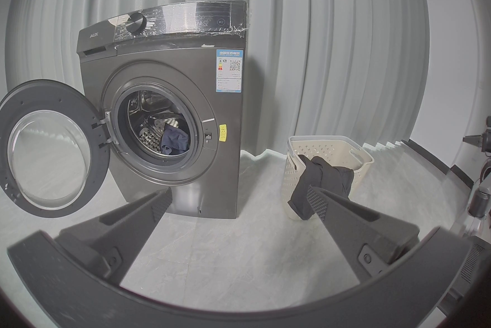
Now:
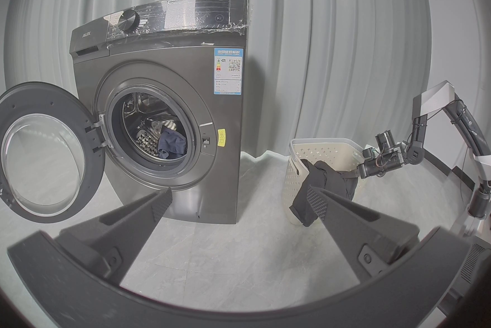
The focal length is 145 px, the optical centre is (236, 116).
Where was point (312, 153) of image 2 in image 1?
[310, 149]
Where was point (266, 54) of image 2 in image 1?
[265, 54]
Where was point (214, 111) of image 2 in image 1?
[216, 107]
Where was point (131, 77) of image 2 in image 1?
[137, 76]
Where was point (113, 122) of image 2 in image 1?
[119, 119]
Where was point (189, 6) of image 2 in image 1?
[193, 11]
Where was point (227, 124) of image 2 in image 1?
[228, 120]
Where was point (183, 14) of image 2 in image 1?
[187, 18]
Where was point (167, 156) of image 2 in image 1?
[170, 152]
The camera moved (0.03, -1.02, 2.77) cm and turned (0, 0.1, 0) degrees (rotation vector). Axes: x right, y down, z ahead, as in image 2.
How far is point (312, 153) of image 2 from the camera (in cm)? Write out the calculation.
Same point in image 1: (310, 149)
Lens distortion: too large to triangulate
Depth ≈ 69.1 cm
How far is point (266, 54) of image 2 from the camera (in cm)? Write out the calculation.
Same point in image 1: (265, 54)
Lens distortion: small
With the camera's turn undone = (265, 54) rotated by (0, -0.1, 0) degrees = (265, 54)
Disparity in x = 265 − 266 = -1 px, too small to triangulate
Depth ≈ 80.2 cm
